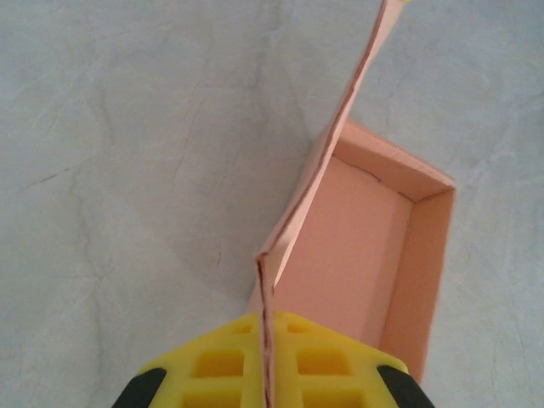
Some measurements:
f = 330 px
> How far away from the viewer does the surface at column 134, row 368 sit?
roughly 191 mm
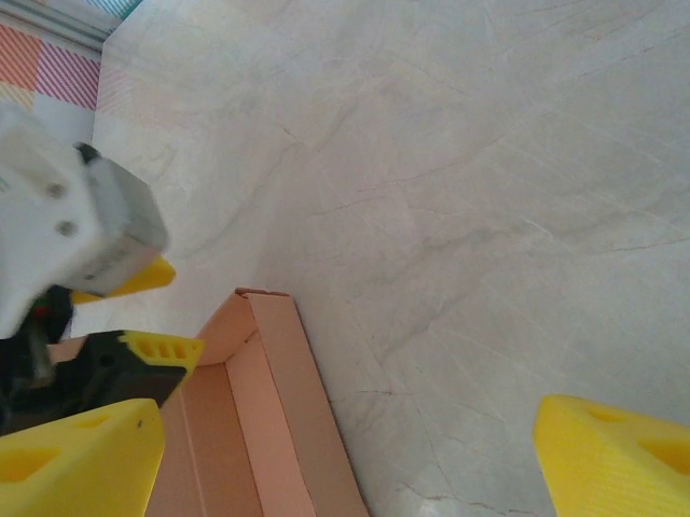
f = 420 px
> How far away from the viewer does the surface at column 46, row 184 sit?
roughly 154 mm
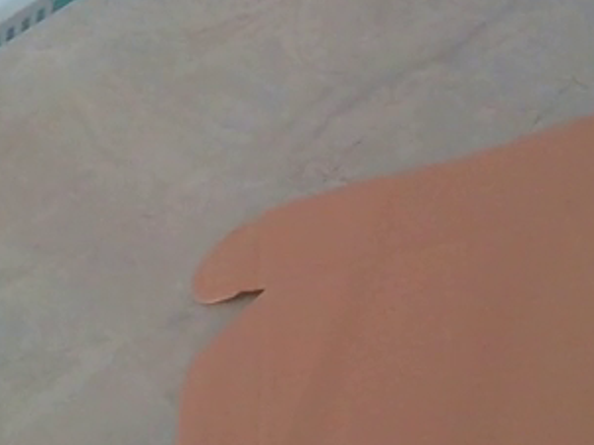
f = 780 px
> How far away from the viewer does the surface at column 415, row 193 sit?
roughly 296 mm
